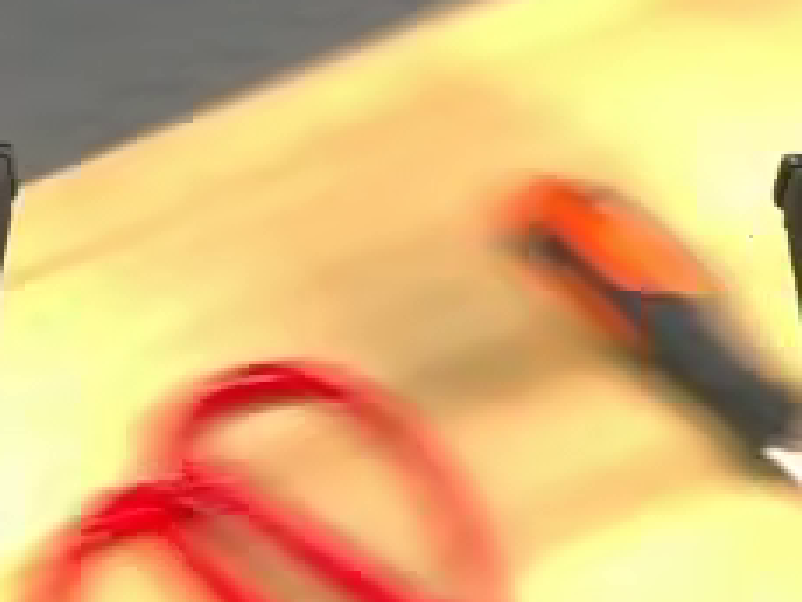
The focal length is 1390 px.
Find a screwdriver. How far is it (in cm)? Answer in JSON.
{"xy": [579, 236], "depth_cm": 30.8}
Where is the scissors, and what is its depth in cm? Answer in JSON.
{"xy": [190, 505], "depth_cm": 28.8}
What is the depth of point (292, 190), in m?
0.347
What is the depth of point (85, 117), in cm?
33.9
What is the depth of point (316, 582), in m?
0.276
